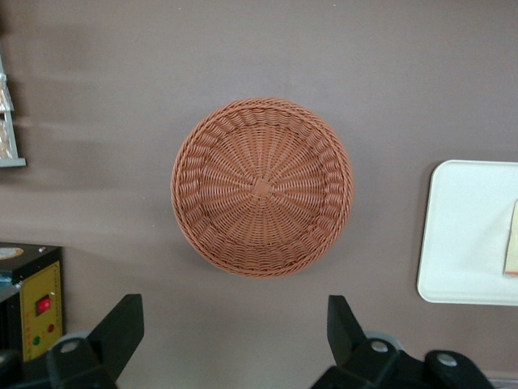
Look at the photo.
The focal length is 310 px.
L/R of the basket at column 262, row 186 w.r.t. gripper: right
end effector approach distance the basket at column 262, row 186: 38.8 centimeters
hand-cam up/down offset from the tool axis to the basket at column 262, row 186: up: 0.9 centimeters
